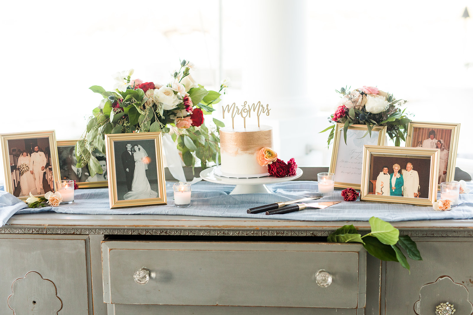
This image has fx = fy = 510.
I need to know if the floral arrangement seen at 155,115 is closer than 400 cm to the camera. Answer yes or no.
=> Yes.
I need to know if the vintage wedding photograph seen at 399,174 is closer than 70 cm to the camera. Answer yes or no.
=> No.
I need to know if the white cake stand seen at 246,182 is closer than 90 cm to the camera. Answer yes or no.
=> No.
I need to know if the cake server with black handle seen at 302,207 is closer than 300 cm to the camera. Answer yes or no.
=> Yes.
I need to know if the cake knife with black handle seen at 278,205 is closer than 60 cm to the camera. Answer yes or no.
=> No.
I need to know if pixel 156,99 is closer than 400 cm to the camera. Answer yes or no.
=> Yes.
